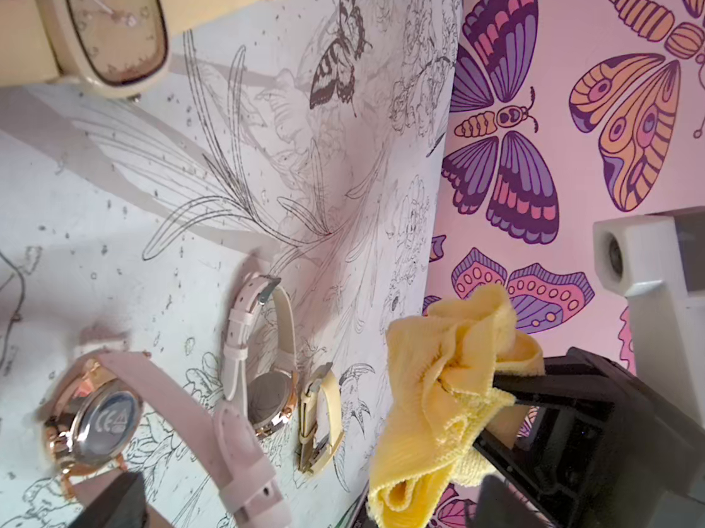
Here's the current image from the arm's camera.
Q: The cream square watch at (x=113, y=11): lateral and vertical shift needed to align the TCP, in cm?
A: 4.9 centimeters to the left, 9.2 centimeters up
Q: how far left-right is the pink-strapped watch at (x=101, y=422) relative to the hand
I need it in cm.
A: 6.2 centimeters to the left
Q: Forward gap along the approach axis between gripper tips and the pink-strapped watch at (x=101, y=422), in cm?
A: 2.8 centimeters
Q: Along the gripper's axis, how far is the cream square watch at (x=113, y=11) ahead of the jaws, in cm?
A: 5.8 centimeters
